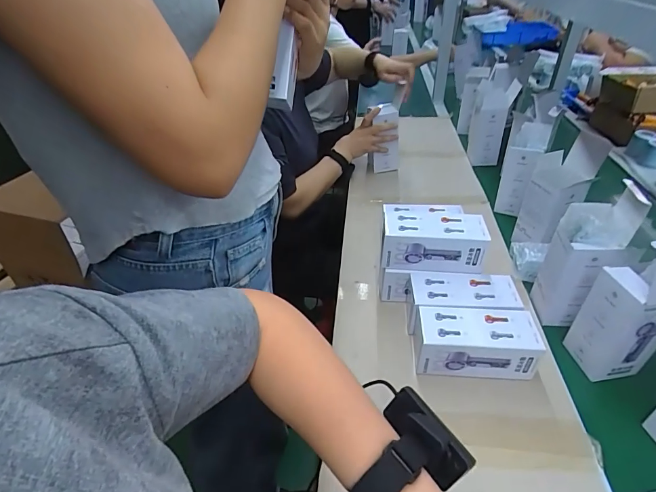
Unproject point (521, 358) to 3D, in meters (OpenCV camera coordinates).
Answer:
(0.266, 0.155, 0.531)

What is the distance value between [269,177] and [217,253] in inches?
5.23

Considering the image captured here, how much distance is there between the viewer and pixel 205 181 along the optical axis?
33.1 centimetres

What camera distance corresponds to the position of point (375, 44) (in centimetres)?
209.5

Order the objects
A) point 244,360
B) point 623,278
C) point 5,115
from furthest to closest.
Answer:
1. point 623,278
2. point 5,115
3. point 244,360

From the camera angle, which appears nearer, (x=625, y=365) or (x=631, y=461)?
(x=625, y=365)

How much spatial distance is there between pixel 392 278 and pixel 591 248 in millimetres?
296

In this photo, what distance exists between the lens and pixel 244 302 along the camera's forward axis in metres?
0.289

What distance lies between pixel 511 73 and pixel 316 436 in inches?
48.25

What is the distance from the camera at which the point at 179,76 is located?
0.299 m

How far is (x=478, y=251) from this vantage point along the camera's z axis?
601 mm

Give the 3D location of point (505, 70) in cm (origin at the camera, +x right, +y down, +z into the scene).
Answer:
(52.0, -51.6, 113.4)

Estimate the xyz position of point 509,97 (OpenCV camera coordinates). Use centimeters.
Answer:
(48.2, -39.4, 102.4)

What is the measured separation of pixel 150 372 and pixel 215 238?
0.834ft

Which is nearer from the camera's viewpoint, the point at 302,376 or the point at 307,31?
the point at 302,376

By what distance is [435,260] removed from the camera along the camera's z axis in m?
0.631

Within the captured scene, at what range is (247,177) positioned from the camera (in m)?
0.464

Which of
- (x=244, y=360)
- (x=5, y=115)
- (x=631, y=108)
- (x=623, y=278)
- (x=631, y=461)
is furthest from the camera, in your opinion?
(x=631, y=108)

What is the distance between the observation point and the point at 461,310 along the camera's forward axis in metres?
0.581

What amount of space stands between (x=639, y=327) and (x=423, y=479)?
411 mm

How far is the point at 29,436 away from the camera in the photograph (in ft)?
0.453

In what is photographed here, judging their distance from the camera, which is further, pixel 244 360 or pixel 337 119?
pixel 337 119

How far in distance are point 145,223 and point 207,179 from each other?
0.399 feet
